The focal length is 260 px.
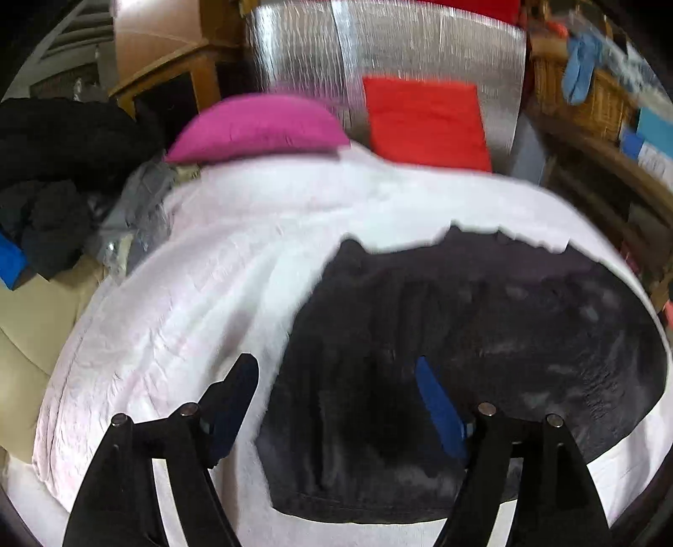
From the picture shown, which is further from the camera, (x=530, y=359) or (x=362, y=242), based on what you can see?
(x=362, y=242)

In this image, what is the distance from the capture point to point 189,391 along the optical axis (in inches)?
8.73

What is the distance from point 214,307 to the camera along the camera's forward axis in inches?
11.91

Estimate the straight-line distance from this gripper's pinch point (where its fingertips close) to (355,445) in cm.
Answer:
6.1

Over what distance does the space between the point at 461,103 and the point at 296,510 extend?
1007 mm

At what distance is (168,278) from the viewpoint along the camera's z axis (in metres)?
0.365

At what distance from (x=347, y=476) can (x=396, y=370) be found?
84 mm

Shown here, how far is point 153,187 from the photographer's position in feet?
1.397

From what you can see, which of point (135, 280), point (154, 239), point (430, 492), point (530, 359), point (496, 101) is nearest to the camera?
point (430, 492)

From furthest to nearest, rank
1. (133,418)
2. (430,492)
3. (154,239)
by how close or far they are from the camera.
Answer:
1. (154,239)
2. (133,418)
3. (430,492)

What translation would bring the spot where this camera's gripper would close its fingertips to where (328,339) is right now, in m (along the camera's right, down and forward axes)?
(-0.005, 0.004, 0.066)

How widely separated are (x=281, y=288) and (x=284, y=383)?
0.163m

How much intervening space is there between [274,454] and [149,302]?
0.329m

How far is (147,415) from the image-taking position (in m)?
0.201

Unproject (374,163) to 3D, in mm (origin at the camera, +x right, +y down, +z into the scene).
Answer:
(93, -296, 551)

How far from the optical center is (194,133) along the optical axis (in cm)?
41.7

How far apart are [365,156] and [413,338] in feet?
1.645

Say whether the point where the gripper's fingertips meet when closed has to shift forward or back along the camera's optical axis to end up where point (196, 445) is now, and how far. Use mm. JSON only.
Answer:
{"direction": "back", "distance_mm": 74}

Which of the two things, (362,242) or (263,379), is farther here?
(362,242)

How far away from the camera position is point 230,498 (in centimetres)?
15.3

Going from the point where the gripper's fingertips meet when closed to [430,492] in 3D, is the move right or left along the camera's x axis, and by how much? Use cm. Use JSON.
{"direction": "right", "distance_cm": 5.8}

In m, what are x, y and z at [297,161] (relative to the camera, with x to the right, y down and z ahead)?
(-0.080, -0.267, 0.489)

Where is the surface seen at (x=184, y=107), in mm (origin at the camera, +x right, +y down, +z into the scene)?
(-471, -569, 550)

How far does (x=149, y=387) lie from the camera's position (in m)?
0.225

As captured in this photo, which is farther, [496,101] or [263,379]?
[496,101]

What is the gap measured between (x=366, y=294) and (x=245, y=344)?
14.1 cm

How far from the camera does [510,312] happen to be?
20.1 centimetres
